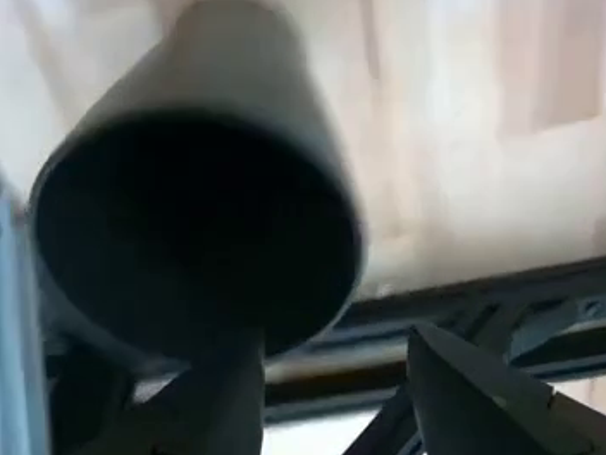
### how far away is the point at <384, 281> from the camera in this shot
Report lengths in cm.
30.0 centimetres

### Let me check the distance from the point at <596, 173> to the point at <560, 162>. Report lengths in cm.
2.0 centimetres

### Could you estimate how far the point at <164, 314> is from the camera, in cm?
15.7 centimetres

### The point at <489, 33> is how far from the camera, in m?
0.229 metres

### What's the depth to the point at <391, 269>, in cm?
29.6 centimetres

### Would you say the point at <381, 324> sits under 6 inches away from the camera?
no

